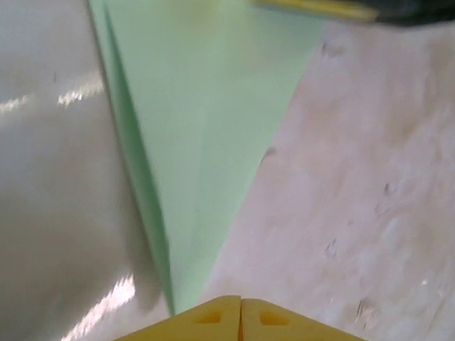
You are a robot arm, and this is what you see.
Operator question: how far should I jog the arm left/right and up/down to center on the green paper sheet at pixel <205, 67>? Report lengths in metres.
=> left 0.012 meters, up 0.043 meters
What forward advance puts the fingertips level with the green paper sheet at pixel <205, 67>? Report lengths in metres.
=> 0.058 meters
